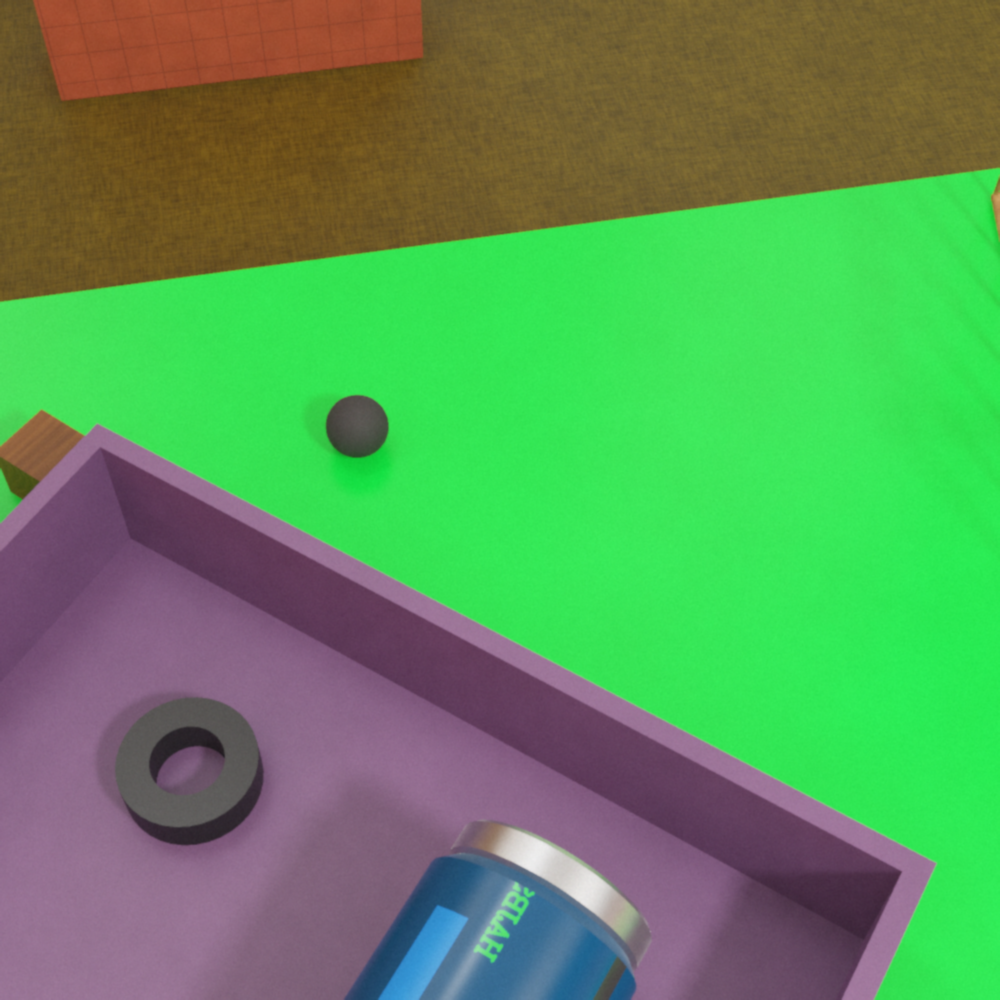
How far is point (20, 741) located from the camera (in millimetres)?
682

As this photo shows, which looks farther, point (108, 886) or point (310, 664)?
point (310, 664)

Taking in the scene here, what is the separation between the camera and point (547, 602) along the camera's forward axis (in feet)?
2.39

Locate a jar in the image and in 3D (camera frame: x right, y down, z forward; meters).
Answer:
[508,927], at (0.003, 0.145, 0.525)

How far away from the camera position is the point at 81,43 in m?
2.13

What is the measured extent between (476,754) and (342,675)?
7.2 cm

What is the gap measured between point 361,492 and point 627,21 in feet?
5.67

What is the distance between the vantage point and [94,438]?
689mm

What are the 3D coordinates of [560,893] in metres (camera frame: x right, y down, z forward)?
(0.021, 0.136, 0.536)

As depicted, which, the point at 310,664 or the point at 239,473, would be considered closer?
the point at 310,664

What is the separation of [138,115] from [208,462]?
1.55m

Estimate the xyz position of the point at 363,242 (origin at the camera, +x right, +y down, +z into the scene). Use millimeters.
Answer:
(-180, -340, 2047)

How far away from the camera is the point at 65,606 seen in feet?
2.36

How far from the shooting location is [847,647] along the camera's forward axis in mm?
716

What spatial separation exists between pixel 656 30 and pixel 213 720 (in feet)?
6.09

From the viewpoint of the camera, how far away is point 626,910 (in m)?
0.54

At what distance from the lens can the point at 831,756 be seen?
2.244 ft

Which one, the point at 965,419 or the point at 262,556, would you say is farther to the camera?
the point at 965,419
